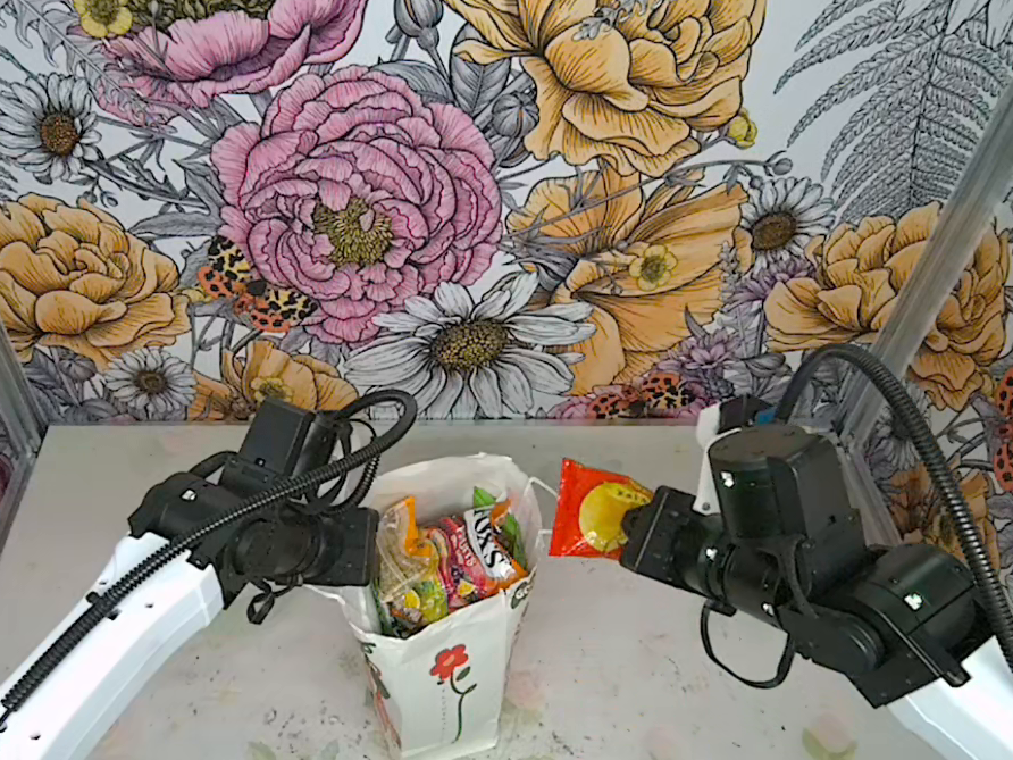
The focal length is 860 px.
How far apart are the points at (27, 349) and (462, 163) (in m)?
0.63
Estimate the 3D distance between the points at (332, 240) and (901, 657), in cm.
78.7
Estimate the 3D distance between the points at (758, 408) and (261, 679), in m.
0.61
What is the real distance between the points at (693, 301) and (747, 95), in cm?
26.5
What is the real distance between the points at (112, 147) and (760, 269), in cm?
78.4
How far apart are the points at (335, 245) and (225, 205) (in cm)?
13.6
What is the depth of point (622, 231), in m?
1.04
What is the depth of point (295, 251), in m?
1.05
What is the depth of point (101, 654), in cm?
48.0
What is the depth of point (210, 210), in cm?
100.8
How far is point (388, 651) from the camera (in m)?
0.72
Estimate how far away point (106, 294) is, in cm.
109.6
